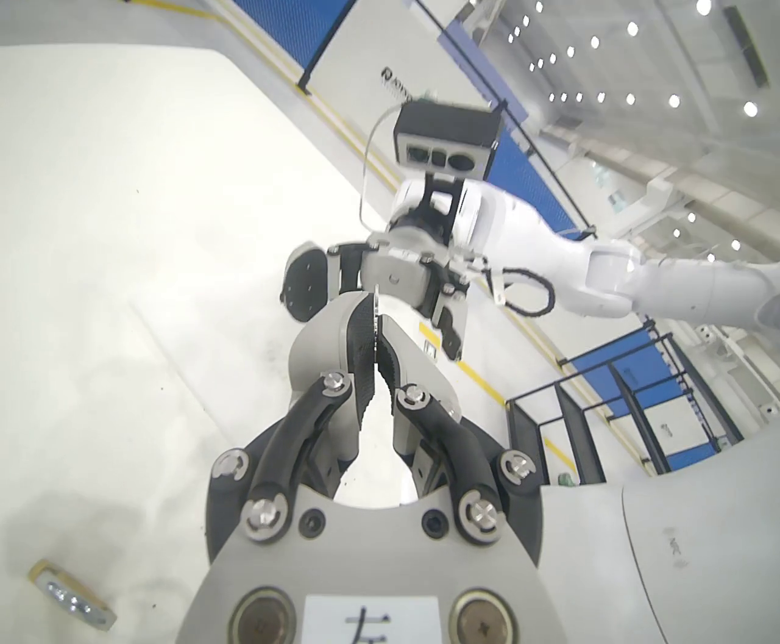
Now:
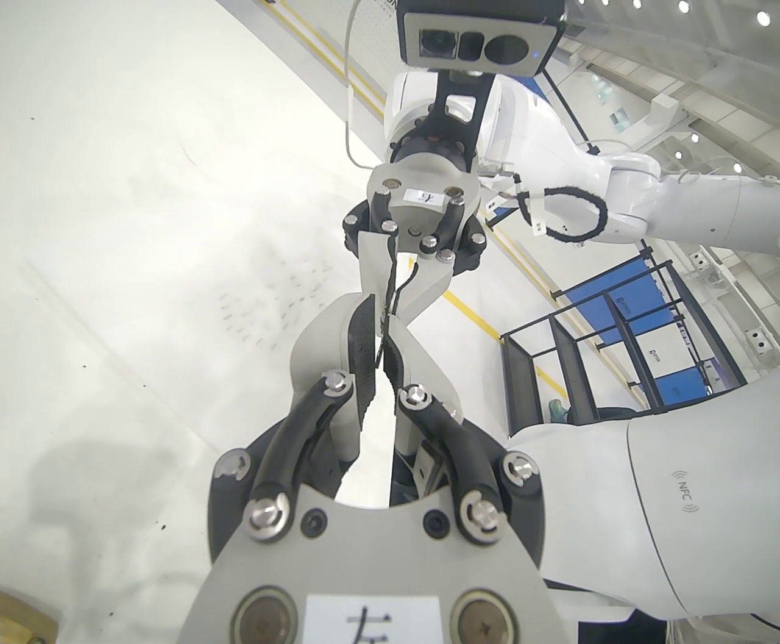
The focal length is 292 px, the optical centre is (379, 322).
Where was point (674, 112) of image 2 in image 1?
[670, 194]
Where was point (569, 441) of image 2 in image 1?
[568, 501]
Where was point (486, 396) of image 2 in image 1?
hidden
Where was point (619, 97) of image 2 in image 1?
[616, 181]
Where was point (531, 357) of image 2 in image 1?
[538, 426]
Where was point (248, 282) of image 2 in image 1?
[286, 332]
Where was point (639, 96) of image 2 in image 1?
[635, 180]
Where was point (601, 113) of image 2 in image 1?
[599, 195]
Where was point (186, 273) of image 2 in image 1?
[239, 321]
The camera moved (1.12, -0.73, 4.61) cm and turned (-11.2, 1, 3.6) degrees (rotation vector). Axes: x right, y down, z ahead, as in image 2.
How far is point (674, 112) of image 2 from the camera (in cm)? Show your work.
Same point in image 1: (670, 194)
Lens distortion: too large to triangulate
Depth by eye ≈ 332.5 cm
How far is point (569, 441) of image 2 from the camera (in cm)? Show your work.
Same point in image 1: (568, 501)
Lens distortion: too large to triangulate
Depth by eye ≈ 35.7 cm
